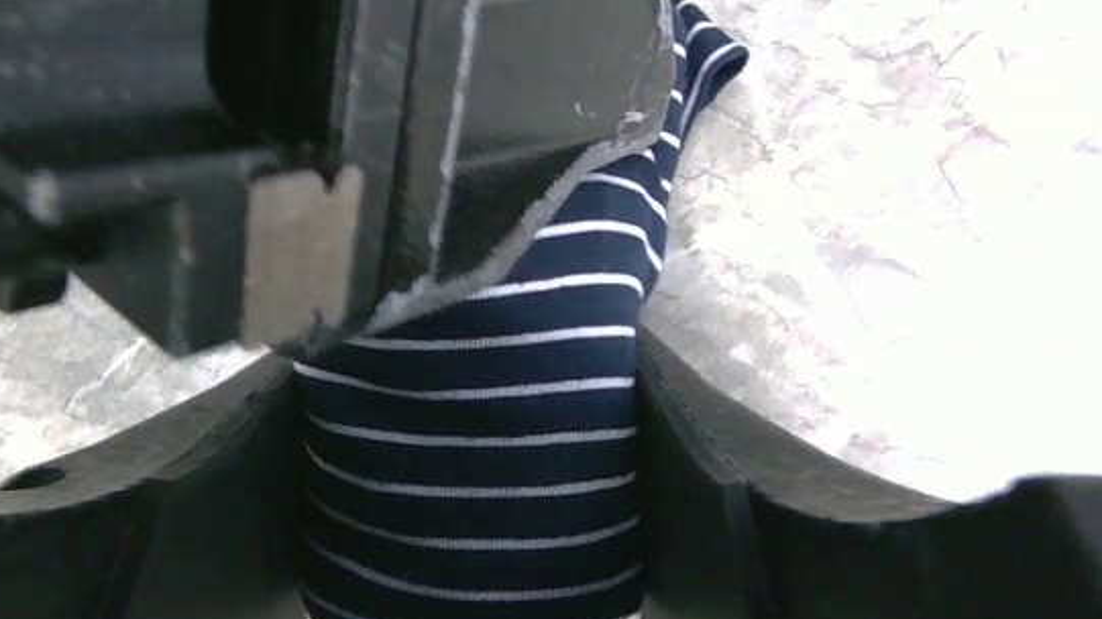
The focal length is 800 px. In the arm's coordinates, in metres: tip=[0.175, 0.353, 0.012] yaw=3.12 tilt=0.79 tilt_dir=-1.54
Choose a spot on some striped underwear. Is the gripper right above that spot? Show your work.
Striped underwear: pixel (473, 532)
Going straight down, the gripper lands at: (476, 337)
Error right in the image ≈ 0.004 m
Error up in the image ≈ -0.015 m
Image right, in the arm's axes = (cos(yaw), sin(yaw)) = (cos(3.12), sin(3.12)) = (-1.000, 0.022)
Image up, in the arm's axes = (-sin(yaw), cos(yaw)) = (-0.022, -1.000)
Move = error right × image right + error up × image up = 0.004 × (-1.000, 0.022) + (-0.015) × (-0.022, -1.000) = (-0.004, 0.015) m
Target = tip + move = (0.175, 0.353) + (-0.004, 0.015) = (0.171, 0.368) m
Length of the move = √((-0.004)² + 0.015²) = 0.016 m
Lined up (within 0.02 m)? 0.016 < 0.02, so yes
